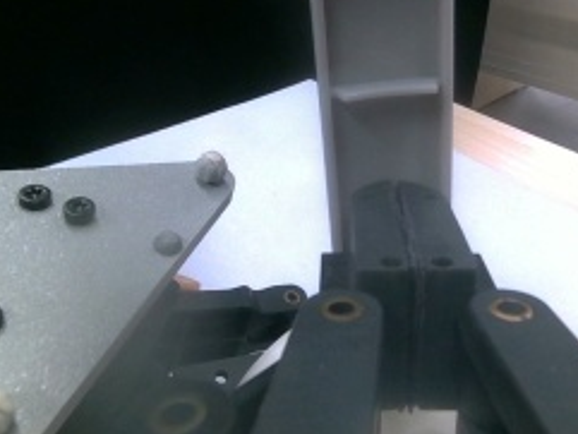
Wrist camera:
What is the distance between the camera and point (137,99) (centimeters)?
I'd estimate 70.4 cm.

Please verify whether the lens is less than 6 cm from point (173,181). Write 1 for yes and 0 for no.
0

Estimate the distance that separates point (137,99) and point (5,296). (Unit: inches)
Somewhere around 26.5 in.

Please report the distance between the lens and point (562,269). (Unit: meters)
Close to 0.271 m.

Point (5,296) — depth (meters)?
Roughly 0.071 m.

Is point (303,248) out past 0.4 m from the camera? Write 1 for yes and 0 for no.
0

